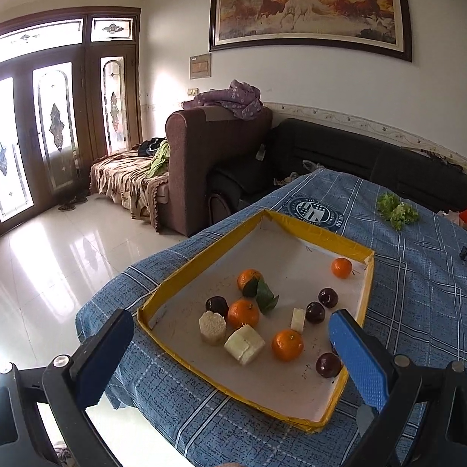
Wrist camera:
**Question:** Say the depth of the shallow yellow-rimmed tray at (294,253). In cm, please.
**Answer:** Around 39.6 cm.

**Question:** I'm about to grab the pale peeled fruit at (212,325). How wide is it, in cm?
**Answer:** Around 2.8 cm.

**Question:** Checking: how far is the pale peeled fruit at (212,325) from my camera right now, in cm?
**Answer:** Around 23.6 cm.

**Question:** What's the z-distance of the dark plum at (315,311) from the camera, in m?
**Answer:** Around 0.270 m.

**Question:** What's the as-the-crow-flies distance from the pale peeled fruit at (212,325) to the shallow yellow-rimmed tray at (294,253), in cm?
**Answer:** Around 21.7 cm.

